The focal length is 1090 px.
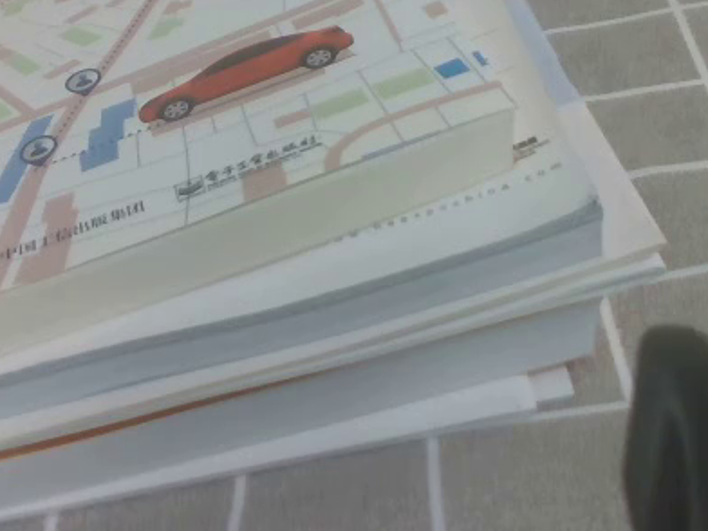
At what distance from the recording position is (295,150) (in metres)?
0.27

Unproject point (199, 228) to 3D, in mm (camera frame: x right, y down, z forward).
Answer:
(-37, -9, 257)

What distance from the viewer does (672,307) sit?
0.949ft

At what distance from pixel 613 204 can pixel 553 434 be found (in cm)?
5.8

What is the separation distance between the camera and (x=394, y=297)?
252 millimetres

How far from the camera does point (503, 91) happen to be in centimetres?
26.4

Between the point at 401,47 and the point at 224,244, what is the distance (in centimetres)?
7.6

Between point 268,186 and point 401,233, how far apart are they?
3.4 centimetres

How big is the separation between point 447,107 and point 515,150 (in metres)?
0.02

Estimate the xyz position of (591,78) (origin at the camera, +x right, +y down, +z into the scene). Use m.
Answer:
(0.078, -0.061, 0.360)

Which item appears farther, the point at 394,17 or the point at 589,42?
the point at 589,42

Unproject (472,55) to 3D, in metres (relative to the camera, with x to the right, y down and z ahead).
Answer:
(0.030, -0.054, 0.280)

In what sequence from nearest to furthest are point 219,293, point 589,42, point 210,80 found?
point 219,293
point 210,80
point 589,42

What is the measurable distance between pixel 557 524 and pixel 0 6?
0.24 meters

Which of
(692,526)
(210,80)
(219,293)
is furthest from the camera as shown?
(210,80)

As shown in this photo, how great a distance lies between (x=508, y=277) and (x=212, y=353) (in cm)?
7.1

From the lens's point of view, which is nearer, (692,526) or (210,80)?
(692,526)

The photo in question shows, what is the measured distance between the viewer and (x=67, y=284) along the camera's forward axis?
0.26m

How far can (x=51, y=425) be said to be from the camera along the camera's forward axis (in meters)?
0.26

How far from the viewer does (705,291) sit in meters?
0.29

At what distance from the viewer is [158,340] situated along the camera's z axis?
25.2 cm

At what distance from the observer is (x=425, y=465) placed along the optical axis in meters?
0.27

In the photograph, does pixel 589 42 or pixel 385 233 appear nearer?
pixel 385 233
